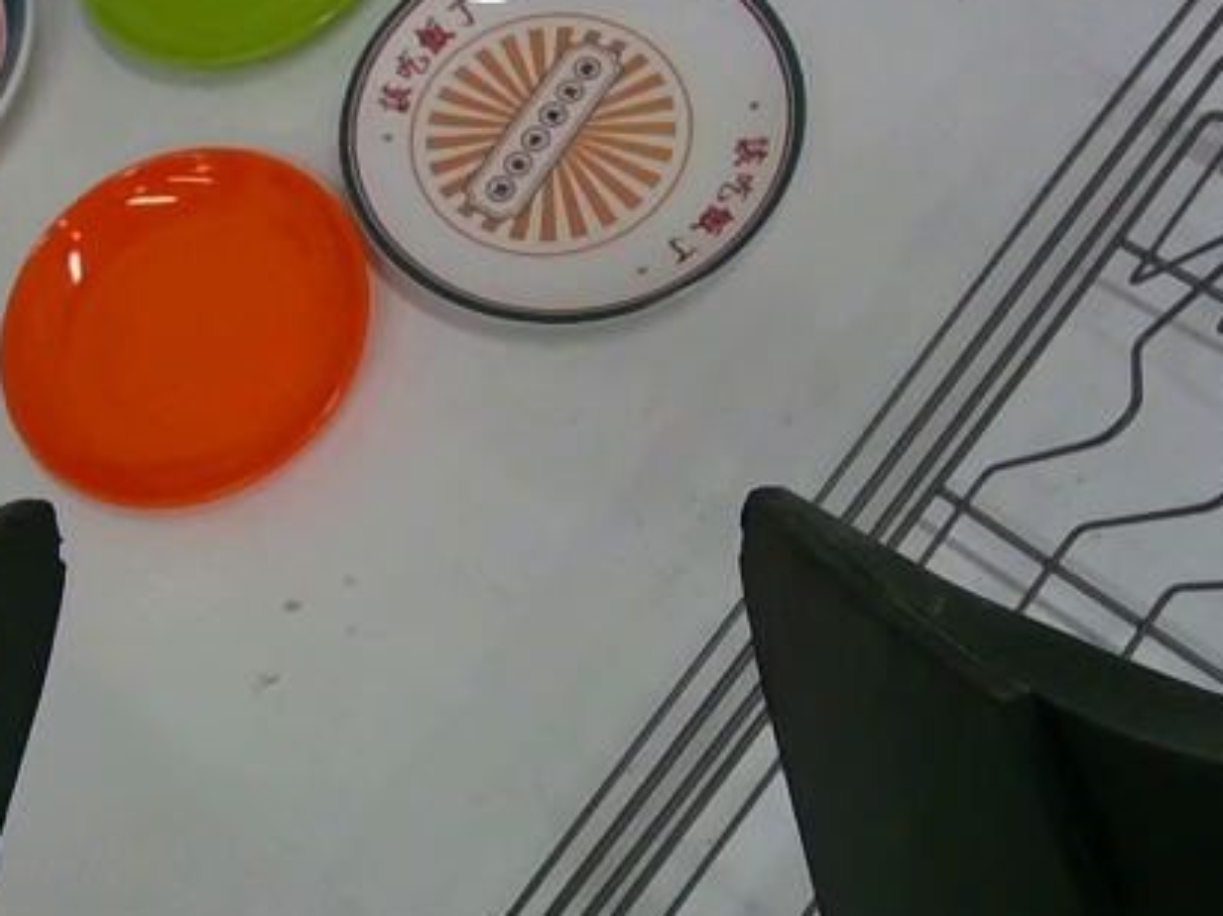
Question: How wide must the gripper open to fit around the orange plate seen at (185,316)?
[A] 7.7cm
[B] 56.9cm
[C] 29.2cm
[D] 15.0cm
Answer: D

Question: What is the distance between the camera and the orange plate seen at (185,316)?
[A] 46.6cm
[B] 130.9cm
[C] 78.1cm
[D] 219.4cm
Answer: A

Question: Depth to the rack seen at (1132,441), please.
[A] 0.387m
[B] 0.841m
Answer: A

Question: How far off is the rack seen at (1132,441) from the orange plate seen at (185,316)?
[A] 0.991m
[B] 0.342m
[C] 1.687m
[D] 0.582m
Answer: B

